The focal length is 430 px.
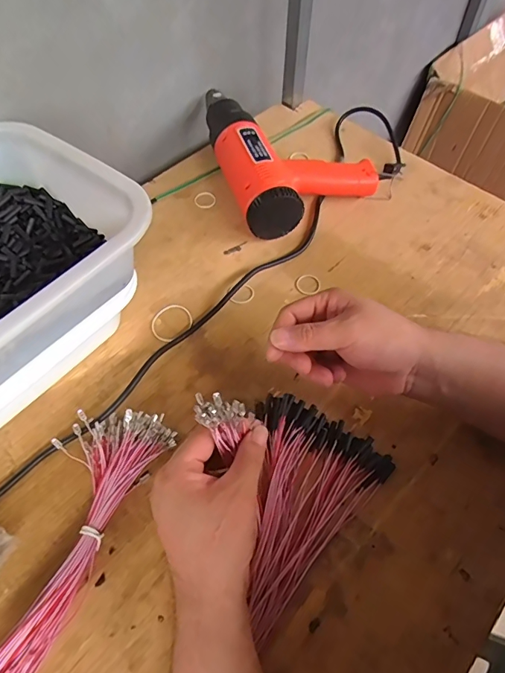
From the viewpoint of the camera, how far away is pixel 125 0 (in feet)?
1.694

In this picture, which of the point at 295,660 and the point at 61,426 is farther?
the point at 61,426

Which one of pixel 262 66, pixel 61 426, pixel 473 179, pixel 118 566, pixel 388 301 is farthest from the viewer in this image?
pixel 473 179

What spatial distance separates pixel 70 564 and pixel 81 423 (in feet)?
0.391

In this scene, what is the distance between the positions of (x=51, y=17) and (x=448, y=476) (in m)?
0.625

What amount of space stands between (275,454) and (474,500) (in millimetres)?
182

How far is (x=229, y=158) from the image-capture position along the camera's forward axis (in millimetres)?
544

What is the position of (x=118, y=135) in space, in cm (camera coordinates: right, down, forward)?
(-19.0, -28.6, 61.2)

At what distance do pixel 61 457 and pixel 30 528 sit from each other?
0.062 metres

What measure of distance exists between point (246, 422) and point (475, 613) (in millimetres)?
236

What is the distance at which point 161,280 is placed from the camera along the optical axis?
0.513 m

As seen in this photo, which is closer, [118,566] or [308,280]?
[118,566]

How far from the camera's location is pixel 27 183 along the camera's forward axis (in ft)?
1.460

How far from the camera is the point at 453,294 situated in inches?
19.78

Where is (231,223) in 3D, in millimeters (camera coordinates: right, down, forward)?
(-28, -147, 560)

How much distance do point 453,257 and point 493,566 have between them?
34.5 centimetres

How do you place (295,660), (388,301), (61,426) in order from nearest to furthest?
(295,660) < (61,426) < (388,301)

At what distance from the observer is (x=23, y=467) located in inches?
15.74

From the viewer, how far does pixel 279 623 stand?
333 millimetres

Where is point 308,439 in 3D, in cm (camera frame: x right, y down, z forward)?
(5.3, 9.7, 40.5)

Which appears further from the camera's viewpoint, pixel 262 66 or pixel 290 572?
pixel 262 66

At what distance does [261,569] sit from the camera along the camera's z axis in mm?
346

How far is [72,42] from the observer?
50.1cm
